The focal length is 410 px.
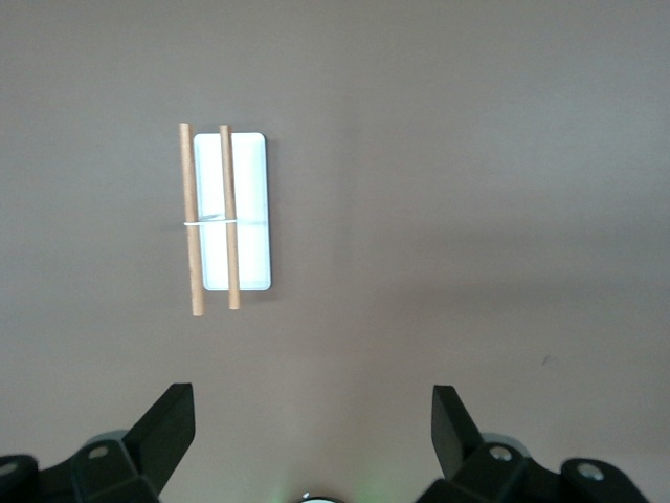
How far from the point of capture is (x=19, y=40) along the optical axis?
0.599 m

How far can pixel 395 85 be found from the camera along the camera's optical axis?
600 mm

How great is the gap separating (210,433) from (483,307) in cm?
50.5

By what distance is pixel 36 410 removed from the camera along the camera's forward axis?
0.692m

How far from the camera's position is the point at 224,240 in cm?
63.1

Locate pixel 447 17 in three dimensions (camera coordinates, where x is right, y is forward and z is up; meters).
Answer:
(0.158, 0.583, 0.346)

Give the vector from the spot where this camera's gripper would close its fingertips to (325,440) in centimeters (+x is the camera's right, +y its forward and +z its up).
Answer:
(-1.2, 52.8, -25.4)

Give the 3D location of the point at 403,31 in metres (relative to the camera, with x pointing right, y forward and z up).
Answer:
(0.095, 0.588, 0.326)

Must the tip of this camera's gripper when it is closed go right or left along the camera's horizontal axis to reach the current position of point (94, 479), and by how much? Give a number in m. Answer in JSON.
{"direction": "left", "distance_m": 0.048}

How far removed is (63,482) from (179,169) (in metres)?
0.584

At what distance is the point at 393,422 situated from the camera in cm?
68.5

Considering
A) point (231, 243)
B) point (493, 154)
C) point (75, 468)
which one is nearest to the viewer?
point (75, 468)

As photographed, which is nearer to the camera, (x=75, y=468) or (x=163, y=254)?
(x=75, y=468)

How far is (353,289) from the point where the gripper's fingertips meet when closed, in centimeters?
48.7

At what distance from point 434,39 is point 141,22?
0.432 meters

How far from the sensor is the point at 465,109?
603mm

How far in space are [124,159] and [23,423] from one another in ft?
1.617

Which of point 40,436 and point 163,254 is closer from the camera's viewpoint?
point 163,254

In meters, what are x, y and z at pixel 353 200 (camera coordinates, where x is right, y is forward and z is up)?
(0.023, 0.627, 0.085)

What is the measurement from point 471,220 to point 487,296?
12.4 centimetres

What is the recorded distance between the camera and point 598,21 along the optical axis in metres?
0.581

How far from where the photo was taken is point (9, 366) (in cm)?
68.1

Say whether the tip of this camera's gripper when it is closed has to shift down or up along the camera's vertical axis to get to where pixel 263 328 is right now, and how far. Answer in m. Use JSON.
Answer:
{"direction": "down", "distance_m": 0.056}

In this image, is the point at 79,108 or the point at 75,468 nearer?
the point at 75,468

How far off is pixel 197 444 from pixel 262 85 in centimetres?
60.3

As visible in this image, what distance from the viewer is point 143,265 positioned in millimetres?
650

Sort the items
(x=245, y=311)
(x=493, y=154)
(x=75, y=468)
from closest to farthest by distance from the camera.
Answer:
(x=75, y=468)
(x=493, y=154)
(x=245, y=311)
